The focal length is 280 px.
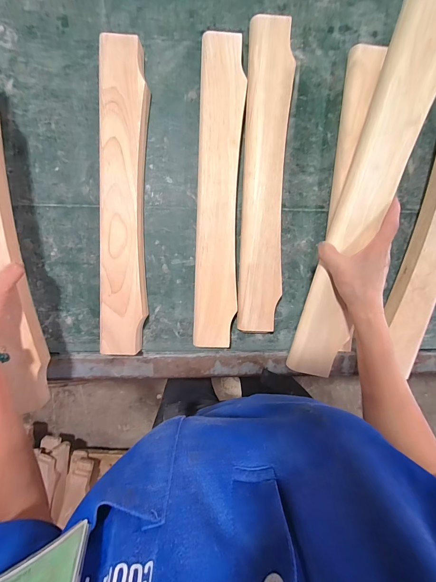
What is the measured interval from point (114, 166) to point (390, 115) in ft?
1.26

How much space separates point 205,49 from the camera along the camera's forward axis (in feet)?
1.43

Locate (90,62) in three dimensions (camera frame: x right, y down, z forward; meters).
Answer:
(-0.203, -0.363, 0.451)

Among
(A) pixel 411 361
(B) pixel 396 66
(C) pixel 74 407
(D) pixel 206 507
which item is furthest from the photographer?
(C) pixel 74 407

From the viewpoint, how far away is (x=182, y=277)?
49.2 cm

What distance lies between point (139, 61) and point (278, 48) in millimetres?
215

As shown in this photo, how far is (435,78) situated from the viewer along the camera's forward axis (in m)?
0.34

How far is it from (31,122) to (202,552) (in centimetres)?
58.5

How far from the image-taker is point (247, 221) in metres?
0.46

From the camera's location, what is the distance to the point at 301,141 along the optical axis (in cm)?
48.2

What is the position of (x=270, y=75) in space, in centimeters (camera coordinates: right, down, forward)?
(8.1, -33.2, 43.8)

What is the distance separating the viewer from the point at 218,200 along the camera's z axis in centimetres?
45.6

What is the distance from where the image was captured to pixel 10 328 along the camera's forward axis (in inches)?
15.25

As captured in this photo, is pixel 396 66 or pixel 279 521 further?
pixel 396 66

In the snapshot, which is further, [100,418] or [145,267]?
[100,418]

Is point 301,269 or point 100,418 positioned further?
point 100,418

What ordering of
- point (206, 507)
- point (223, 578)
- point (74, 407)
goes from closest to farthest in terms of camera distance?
1. point (223, 578)
2. point (206, 507)
3. point (74, 407)

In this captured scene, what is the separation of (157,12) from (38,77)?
8.47 inches

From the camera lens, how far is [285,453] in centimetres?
20.0

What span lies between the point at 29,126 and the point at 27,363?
37.0 cm

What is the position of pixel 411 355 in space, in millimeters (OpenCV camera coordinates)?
(337, 113, 495)

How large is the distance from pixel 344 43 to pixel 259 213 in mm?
314

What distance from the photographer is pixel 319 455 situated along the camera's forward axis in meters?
0.19
